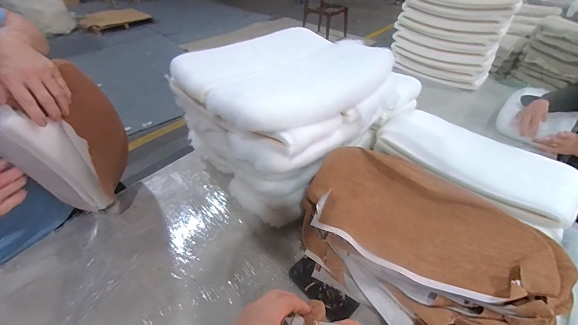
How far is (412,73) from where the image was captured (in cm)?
145.4

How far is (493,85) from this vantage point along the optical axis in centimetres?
133.3

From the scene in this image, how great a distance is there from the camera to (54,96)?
51.5 centimetres

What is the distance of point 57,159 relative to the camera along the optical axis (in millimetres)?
583

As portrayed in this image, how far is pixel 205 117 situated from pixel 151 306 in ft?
1.561

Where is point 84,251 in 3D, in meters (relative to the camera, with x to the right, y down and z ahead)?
(-0.545, 0.237, 0.713)

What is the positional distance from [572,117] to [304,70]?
111.6cm

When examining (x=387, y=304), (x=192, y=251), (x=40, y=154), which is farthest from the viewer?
(x=192, y=251)

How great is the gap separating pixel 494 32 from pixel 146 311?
1.563 m

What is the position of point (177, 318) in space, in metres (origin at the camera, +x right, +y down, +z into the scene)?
(-0.248, 0.347, 0.597)

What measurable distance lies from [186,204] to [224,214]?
13.4 cm

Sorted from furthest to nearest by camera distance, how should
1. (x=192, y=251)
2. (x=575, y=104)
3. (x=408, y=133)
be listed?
(x=575, y=104), (x=408, y=133), (x=192, y=251)

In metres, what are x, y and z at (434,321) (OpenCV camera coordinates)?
(0.232, 0.253, 0.427)

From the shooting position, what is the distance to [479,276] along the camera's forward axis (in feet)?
1.511

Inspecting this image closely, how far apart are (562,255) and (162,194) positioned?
3.207 feet

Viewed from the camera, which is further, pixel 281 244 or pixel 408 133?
pixel 408 133

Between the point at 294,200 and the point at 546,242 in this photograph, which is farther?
the point at 294,200

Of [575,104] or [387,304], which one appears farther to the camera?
[575,104]

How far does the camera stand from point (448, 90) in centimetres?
135.9

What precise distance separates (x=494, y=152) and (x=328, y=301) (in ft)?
1.848

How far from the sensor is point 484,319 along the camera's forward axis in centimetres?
40.7

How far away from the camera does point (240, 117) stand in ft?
1.731

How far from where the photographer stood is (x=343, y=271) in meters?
0.518
